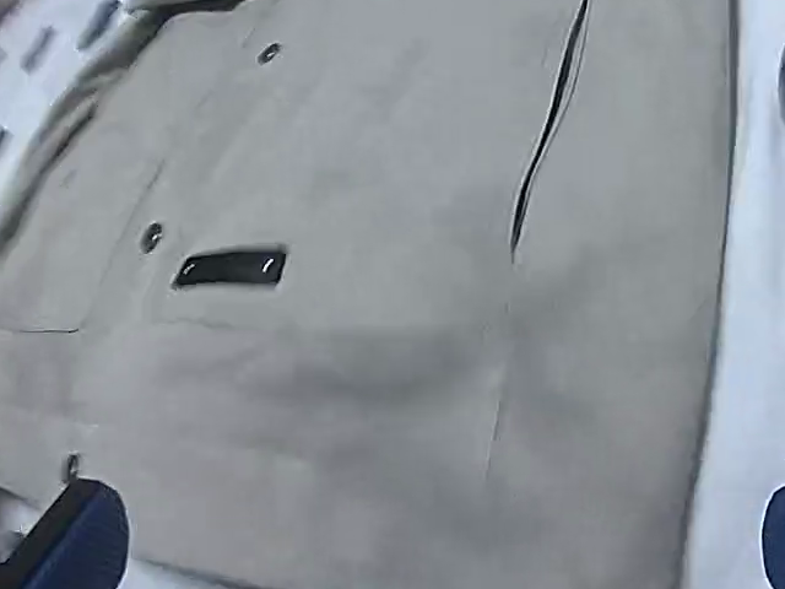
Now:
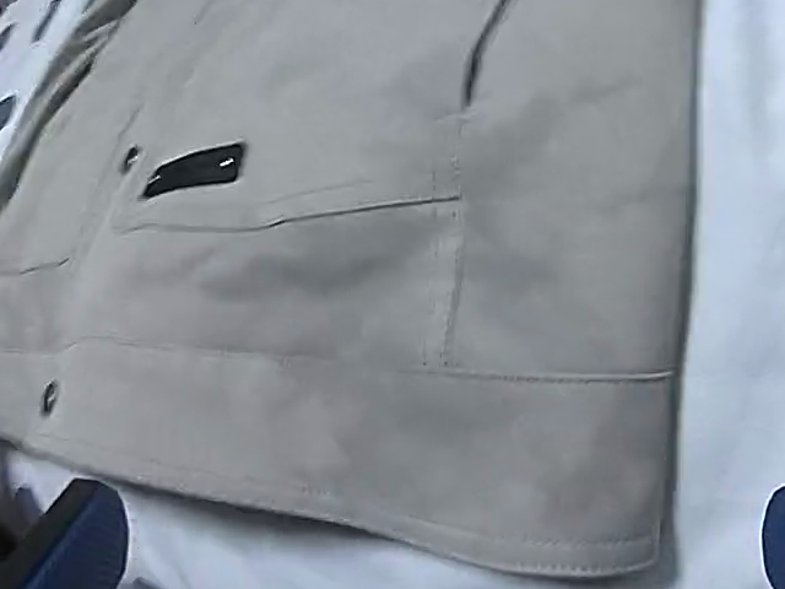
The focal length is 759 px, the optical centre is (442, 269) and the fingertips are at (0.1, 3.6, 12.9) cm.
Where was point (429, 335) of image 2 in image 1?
[470, 456]
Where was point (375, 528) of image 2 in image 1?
out of view
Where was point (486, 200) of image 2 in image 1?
[530, 343]
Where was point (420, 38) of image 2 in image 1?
[465, 168]
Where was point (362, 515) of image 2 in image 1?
out of view
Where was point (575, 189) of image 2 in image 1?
[613, 341]
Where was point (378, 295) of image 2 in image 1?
[422, 415]
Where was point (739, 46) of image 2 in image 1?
[764, 208]
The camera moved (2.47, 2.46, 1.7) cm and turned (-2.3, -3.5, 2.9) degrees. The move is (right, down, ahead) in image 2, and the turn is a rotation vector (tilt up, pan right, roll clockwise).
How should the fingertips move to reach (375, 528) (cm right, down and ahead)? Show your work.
Same point in image 1: out of view, so can't triangulate
Estimated depth ≈ 17.0 cm
Right of the camera ≈ -1.6 cm
Down from the camera ≈ 6.1 cm
Offset = (right, down, depth) − fingertips = (-1.6, 6.1, 17.0) − (0.1, 3.6, 12.9) = (-1.7, 2.5, 4.1) cm
Between the fingers? no
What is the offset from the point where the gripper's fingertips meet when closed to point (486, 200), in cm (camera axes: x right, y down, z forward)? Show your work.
Same point in image 1: (530, 343)
Lens distortion: small
Without the rotation = (530, 343) rotated by (2.3, 3.5, -2.9) degrees = (580, 307)
Shift in y = 307 − 200 = 107 px
Pixels from centre = 307 − 269 = 38 px
Depth = (focal length × move down − pixels from centre × move ahead) / shift = (759 × 2.46 − 38 × 1.7) / 107 = (1867.14 − 64.6) / 107 = 1802.54 / 107 = 16.8 cm
Right of the camera = (x − centre x) × depth / focal length = (486 − 442) × 16.8 / 759 = 1.0 cm
Down from the camera = (y − centre y) × depth / focal length = (200 − 269) × 16.8 / 759 = -1.5 cm
Offset = (right, down, depth) − fingertips = (1.0, -1.5, 16.8) − (0.1, 3.6, 12.9) = (0.9, -5.1, 3.9) cm
Between the fingers? no
